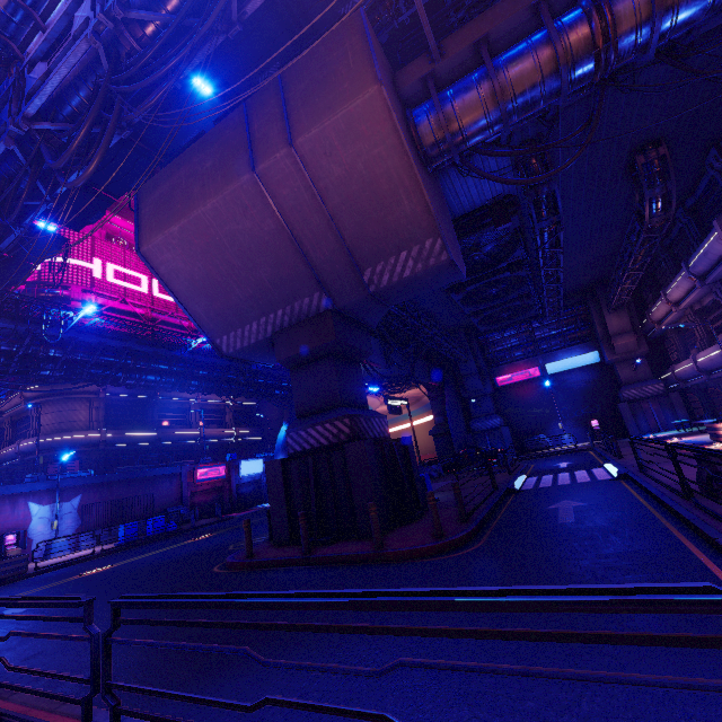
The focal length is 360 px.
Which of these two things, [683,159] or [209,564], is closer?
[209,564]

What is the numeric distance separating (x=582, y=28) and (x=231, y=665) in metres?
14.7

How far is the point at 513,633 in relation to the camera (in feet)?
6.28

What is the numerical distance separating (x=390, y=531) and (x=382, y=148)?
1072 centimetres

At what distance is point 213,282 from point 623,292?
26.6 m

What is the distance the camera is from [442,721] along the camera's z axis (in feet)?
10.3

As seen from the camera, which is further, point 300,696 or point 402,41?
point 402,41

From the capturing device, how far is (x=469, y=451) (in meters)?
28.2

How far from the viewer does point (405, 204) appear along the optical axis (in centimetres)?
1038

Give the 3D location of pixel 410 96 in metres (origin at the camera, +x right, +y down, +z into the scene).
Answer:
(1.50, -8.08, 11.03)

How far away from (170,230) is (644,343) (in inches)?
1372

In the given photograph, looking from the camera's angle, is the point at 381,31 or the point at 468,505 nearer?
the point at 468,505

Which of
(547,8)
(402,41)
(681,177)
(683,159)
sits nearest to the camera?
(547,8)

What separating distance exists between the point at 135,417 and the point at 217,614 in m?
34.8

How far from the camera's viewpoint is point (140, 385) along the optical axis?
26.4 meters

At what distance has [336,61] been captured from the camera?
976 centimetres

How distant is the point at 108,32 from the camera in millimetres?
10055

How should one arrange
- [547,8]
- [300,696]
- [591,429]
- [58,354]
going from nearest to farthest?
1. [300,696]
2. [547,8]
3. [58,354]
4. [591,429]

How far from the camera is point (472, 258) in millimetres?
19641

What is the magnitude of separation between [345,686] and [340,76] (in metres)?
12.5

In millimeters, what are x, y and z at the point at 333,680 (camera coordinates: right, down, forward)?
(-310, 3592, 4055)

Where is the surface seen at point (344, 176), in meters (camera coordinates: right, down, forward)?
(-0.47, -5.26, 10.29)

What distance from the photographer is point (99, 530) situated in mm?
24812
